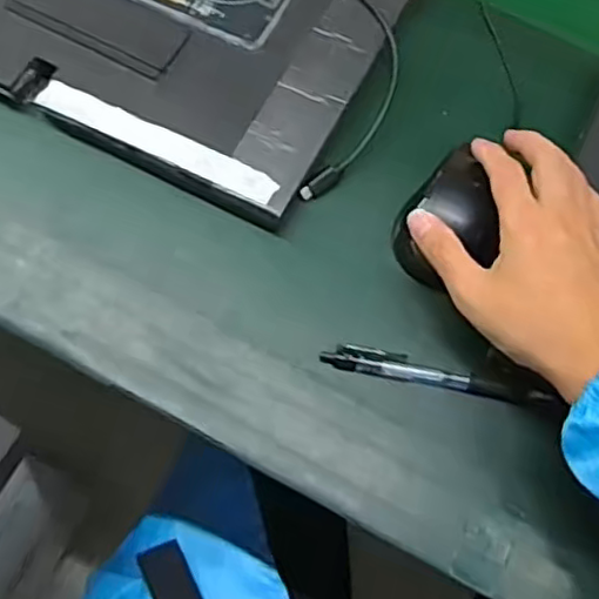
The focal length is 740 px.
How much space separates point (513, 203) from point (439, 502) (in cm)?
17.7

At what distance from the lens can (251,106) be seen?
19.43 inches

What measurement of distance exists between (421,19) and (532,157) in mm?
169

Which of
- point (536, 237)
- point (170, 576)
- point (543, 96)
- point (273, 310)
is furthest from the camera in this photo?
point (170, 576)

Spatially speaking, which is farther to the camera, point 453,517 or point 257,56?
point 257,56

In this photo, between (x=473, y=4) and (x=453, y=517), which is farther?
(x=473, y=4)

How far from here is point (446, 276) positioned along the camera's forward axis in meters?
0.439

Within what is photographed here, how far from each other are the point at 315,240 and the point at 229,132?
0.092 m

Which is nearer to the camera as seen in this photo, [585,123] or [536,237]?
[536,237]

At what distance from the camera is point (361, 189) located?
50.8 cm

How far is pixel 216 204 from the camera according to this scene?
49.1 centimetres

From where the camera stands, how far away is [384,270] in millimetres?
491

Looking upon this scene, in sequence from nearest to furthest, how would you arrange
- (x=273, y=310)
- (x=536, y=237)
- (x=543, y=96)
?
1. (x=536, y=237)
2. (x=273, y=310)
3. (x=543, y=96)

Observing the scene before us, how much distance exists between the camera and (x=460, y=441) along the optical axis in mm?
459

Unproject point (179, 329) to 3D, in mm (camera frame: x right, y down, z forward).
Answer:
(-73, 16, 471)

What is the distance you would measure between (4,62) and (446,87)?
314 mm

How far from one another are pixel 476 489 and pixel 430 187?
0.186 m

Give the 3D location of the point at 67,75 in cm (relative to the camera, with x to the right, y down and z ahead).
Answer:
(-15.7, -15.2, 49.3)

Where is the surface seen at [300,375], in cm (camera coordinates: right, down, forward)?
(0.1, 4.3, 46.6)

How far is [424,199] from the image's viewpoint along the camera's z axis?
1.588 ft

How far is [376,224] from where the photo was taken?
500 millimetres

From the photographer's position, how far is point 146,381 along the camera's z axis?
1.499ft

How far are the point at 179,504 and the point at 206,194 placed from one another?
335mm
